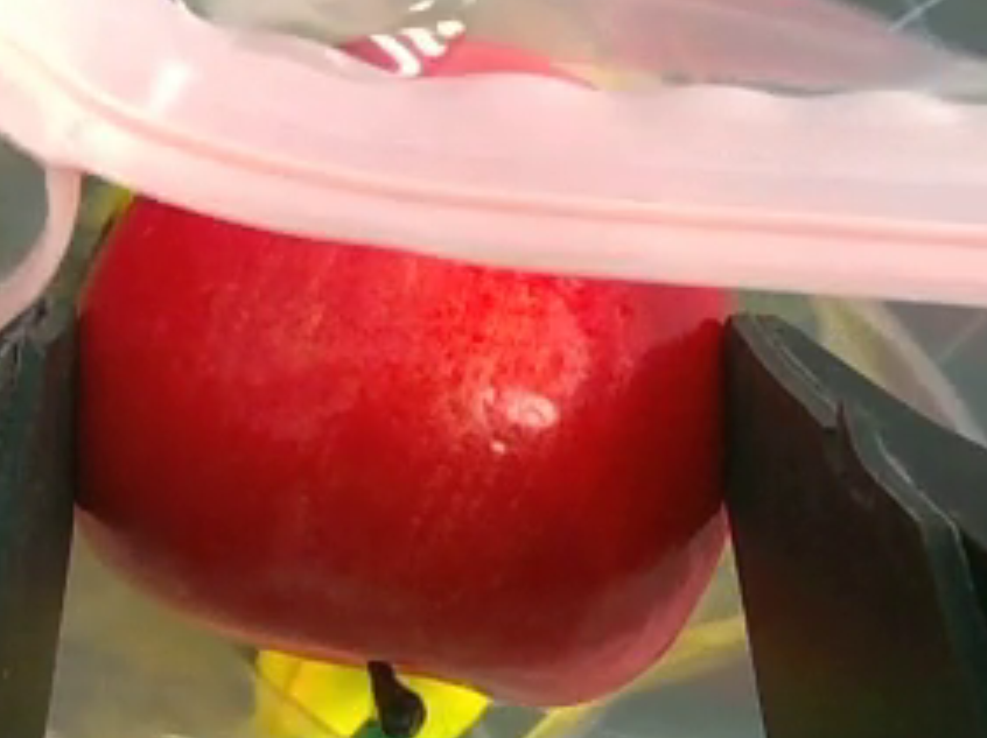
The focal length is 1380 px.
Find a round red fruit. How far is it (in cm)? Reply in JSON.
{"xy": [386, 421], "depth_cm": 12.0}
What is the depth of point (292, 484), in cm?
12.1
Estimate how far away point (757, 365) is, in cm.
13.1
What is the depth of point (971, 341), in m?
0.504
